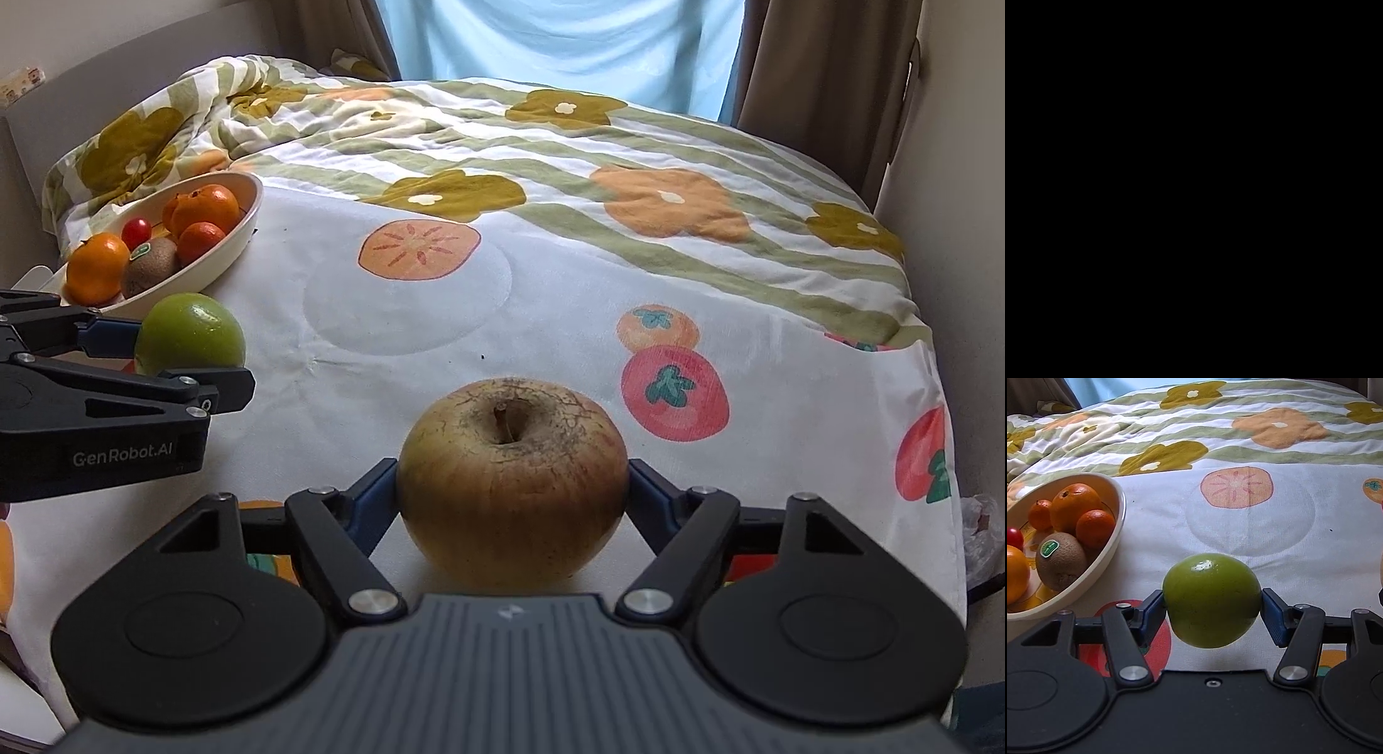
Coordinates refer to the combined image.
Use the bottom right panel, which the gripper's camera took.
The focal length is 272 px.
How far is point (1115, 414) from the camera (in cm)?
101.0
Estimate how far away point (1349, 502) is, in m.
0.26
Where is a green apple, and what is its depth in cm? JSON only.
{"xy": [1211, 600], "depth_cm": 12.5}
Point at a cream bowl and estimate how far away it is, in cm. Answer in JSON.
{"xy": [1109, 547], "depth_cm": 20.7}
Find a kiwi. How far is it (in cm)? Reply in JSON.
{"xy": [1061, 560], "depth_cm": 19.4}
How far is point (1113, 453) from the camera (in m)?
0.79
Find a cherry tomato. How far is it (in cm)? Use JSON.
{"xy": [1011, 536], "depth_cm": 24.4}
